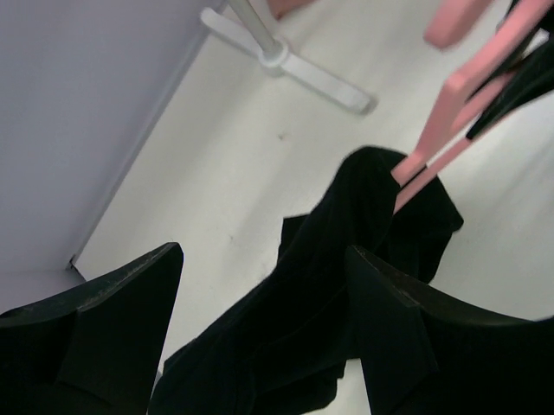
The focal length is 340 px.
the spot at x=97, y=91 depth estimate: 0.582m
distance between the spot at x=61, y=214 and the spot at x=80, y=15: 0.377m
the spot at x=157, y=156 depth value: 0.676m
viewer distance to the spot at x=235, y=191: 0.593m
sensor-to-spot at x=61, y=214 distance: 0.679m
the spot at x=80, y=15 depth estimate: 0.496m
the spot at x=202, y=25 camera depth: 0.650m
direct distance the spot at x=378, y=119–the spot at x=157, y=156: 0.426m
